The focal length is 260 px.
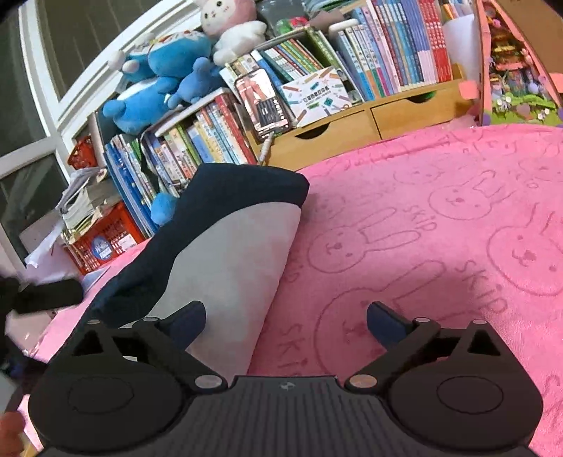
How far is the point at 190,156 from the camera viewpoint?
0.56 meters

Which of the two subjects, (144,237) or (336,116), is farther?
(144,237)

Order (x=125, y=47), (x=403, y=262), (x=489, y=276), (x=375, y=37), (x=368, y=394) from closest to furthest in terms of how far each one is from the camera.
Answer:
(x=368, y=394) → (x=489, y=276) → (x=403, y=262) → (x=375, y=37) → (x=125, y=47)

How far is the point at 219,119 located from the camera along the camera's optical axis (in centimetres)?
52.0

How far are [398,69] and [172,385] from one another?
23.65 inches

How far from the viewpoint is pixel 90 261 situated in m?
0.66

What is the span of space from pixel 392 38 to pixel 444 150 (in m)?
0.30

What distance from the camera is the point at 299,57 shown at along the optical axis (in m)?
0.47

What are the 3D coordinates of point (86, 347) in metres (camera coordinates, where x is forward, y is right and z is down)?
(0.063, -0.065, 0.034)

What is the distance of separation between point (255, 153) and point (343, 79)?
0.24 meters

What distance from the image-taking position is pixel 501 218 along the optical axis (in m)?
0.16

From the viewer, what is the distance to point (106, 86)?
59.5cm

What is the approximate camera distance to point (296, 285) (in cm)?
21.8

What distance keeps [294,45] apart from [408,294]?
55.1cm

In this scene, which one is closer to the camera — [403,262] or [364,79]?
[403,262]

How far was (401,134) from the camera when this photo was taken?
1.459 ft

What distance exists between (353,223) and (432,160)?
16.5 cm

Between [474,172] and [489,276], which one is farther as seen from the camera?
[474,172]

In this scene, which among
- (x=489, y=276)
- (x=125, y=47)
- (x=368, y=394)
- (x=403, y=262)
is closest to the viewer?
(x=368, y=394)

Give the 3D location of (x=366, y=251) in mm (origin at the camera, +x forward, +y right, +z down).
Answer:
(215, 67, 7)

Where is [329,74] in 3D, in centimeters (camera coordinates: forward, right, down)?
(42.7, 8.2, -32.1)

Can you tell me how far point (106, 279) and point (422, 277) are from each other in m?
0.66

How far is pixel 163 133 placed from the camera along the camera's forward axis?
1.733 ft
